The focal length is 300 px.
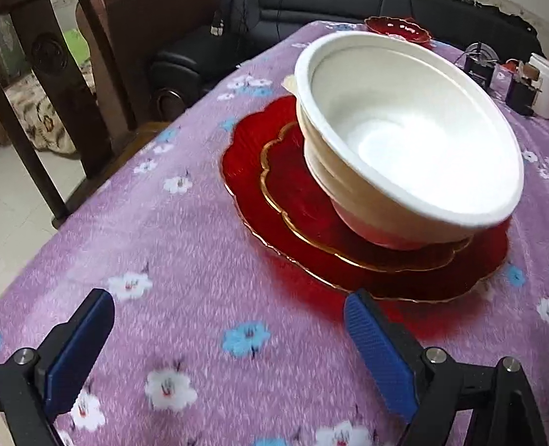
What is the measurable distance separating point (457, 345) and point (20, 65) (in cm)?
340.8

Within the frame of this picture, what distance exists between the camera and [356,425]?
11.7cm

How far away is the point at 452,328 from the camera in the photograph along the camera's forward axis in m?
0.154

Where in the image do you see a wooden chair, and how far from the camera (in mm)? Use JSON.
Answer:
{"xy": [35, 72], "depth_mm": 418}

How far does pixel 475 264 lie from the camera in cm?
14.7

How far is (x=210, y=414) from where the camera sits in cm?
11.8

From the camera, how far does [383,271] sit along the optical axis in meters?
0.148

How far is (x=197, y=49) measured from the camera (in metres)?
1.165

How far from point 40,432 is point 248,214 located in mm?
132

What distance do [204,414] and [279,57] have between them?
45.5 centimetres

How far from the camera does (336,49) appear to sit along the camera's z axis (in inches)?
6.59

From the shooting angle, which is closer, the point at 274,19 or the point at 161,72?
the point at 161,72

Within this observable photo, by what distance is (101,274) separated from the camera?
0.164 metres

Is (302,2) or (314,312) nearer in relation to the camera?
(314,312)

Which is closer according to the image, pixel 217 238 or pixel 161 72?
pixel 217 238

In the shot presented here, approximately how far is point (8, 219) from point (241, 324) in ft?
5.707

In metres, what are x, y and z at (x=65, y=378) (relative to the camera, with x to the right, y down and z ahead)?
(-0.055, 0.044, 0.060)

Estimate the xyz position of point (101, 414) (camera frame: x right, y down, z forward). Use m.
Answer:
(-0.079, 0.097, 0.108)
